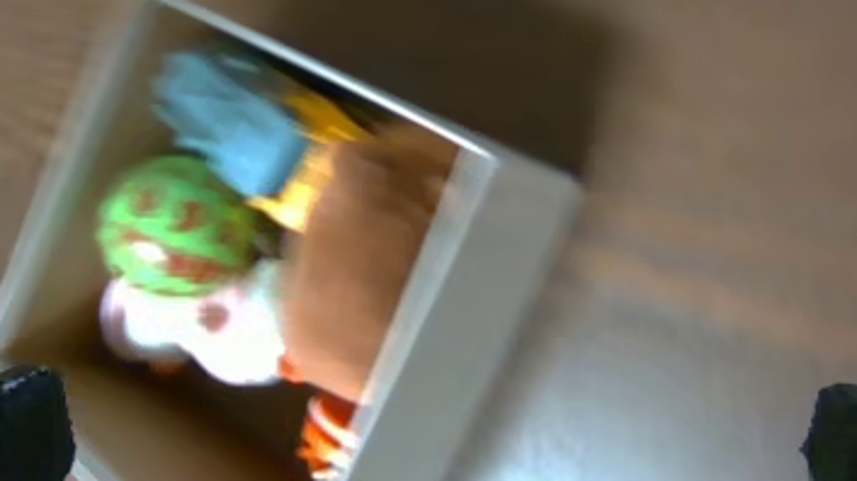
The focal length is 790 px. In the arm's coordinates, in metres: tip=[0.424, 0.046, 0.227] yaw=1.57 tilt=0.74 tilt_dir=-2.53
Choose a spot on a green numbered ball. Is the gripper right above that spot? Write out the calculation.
Green numbered ball: pixel (178, 222)
Spot straight below the gripper: (721, 325)
Offset right in the picture: about -0.202 m
Offset up in the picture: about 0.040 m
Picture right, in the arm's axes = (cos(yaw), sin(yaw)) = (cos(1.57), sin(1.57)) = (0.001, 1.000)
Picture up, in the arm's axes = (-sin(yaw), cos(yaw)) = (-1.000, 0.001)
Move = offset right * picture right + offset up * picture up = -0.202 * (0.001, 1.000) + 0.040 * (-1.000, 0.001) = (-0.040, -0.202) m
New position = tip + move = (0.424, 0.046) + (-0.040, -0.202) = (0.384, -0.156) m
Length of the move = sqrt((-0.040)^2 + (-0.202)^2) = 0.206 m
Lined up (within 0.02 m)? 0.206 >= 0.02, so no
